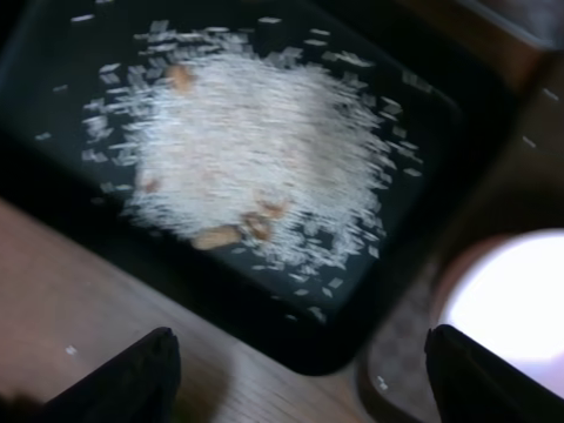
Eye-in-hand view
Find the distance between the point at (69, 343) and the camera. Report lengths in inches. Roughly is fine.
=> About 10 inches
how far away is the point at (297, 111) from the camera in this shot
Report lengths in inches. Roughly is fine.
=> About 9 inches
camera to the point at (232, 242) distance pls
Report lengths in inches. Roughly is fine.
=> About 9 inches
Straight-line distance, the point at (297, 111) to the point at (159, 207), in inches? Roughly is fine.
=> About 4 inches
